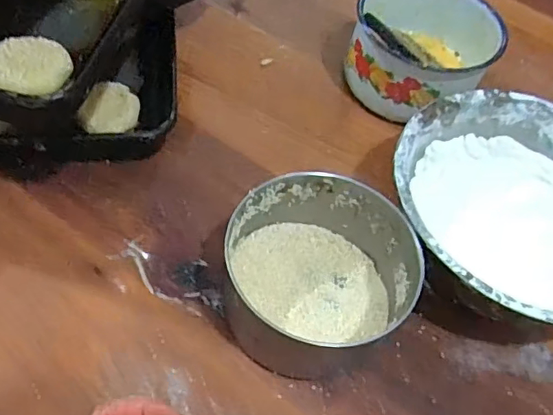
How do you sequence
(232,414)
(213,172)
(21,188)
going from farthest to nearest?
(213,172), (21,188), (232,414)

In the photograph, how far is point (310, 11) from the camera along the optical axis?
67.9cm

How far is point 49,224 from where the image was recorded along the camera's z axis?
453mm

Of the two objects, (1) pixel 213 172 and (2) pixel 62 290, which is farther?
(1) pixel 213 172

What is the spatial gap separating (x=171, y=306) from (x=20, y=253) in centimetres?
13.3

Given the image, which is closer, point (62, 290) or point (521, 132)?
point (62, 290)

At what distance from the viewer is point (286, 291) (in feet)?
1.447

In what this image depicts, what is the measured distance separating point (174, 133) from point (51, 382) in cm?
25.8

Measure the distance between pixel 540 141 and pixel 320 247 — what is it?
23.7cm

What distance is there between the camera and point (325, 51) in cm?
62.8

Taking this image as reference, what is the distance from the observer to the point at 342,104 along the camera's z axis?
58.9cm

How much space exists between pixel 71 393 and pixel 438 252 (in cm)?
28.3

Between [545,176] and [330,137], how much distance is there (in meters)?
0.204

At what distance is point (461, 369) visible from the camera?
434mm

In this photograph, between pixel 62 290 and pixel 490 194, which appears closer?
pixel 62 290

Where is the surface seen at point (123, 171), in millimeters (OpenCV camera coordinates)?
(-142, -34, 499)

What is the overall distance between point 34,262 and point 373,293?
0.912 ft

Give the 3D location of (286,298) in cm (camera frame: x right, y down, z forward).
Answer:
(0.8, 7.3, 43.6)

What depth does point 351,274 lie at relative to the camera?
46.5 cm

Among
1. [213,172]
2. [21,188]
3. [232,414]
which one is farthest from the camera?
[213,172]

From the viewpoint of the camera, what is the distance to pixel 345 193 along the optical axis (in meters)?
0.439

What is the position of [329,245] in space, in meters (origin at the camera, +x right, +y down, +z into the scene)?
(0.045, 0.033, 0.471)

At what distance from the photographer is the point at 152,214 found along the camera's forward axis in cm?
47.6
